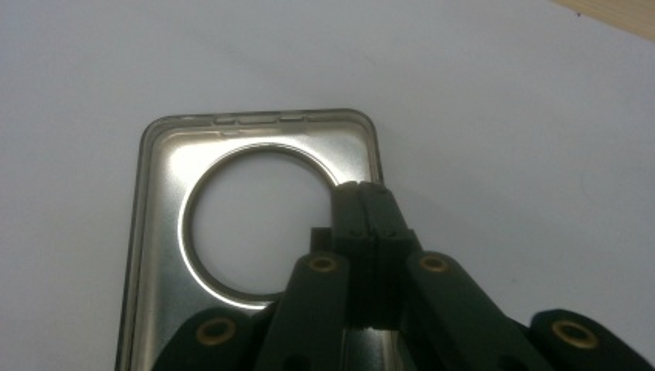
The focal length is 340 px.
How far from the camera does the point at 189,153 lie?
0.413 ft

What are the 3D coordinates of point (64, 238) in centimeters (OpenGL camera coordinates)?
(-8.9, -1.8, -11.3)

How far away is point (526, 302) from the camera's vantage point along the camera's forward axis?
0.363 ft

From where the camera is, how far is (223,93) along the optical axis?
0.449ft

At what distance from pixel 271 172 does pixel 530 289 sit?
0.324 ft

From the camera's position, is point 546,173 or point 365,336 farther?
point 546,173

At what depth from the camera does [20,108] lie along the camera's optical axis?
130 millimetres

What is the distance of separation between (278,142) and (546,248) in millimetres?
104

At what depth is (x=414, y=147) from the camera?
0.131 m

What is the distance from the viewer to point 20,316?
10.4 cm

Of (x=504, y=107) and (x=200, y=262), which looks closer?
(x=200, y=262)

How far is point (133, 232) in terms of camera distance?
115 mm

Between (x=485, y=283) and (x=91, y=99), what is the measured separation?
0.163 meters

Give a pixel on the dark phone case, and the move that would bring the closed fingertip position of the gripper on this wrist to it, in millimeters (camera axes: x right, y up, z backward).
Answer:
(193, 255), offset (-53, -17, 0)

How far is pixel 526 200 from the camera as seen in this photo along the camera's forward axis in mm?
124

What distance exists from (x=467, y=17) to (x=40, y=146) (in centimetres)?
18.8

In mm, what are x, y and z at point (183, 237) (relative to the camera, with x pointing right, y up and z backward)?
(-49, -18, -114)
